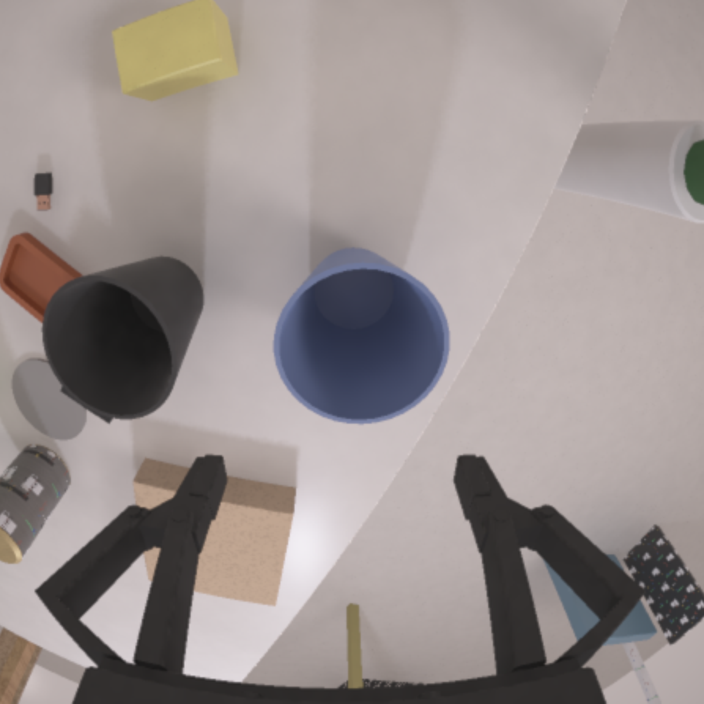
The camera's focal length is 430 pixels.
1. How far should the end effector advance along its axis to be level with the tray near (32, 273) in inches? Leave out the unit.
7.2
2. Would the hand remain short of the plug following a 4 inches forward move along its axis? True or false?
true
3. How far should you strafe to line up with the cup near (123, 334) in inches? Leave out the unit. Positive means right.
-6.3
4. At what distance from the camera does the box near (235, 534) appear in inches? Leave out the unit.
14.5
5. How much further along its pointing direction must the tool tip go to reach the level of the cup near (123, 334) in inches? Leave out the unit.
6.2
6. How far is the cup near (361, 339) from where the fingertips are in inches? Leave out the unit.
6.8
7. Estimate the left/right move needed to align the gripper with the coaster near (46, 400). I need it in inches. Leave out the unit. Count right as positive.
-11.1
